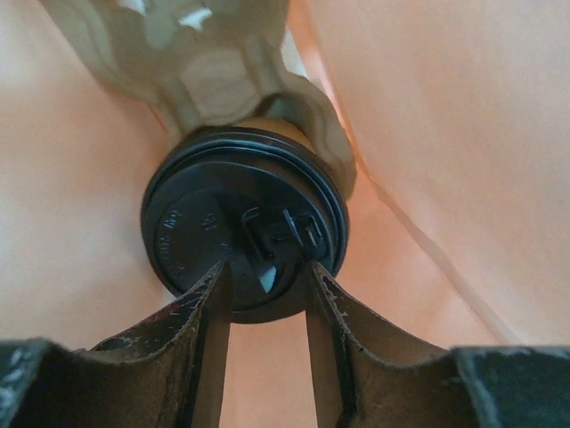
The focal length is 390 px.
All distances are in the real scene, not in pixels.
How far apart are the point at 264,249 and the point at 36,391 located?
126 millimetres

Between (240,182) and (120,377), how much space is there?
0.350ft

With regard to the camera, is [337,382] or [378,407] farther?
[337,382]

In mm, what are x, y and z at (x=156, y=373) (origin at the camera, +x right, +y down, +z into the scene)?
(-18, 22, 52)

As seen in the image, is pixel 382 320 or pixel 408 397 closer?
pixel 408 397

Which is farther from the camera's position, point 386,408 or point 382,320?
point 382,320

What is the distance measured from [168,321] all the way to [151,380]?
0.130 ft

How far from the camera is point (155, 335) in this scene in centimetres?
7.8

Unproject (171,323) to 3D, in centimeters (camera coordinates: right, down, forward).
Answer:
(-2.6, 2.5, 8.6)

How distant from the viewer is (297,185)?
0.15 meters

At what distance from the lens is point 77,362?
0.04 metres

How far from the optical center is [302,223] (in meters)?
0.15

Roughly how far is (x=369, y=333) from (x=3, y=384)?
0.219 ft

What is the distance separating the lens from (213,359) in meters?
0.10

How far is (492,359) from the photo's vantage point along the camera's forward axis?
1.33 inches

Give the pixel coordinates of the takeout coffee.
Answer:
(243, 240)

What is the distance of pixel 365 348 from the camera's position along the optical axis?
2.79 inches

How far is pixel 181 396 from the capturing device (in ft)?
0.21
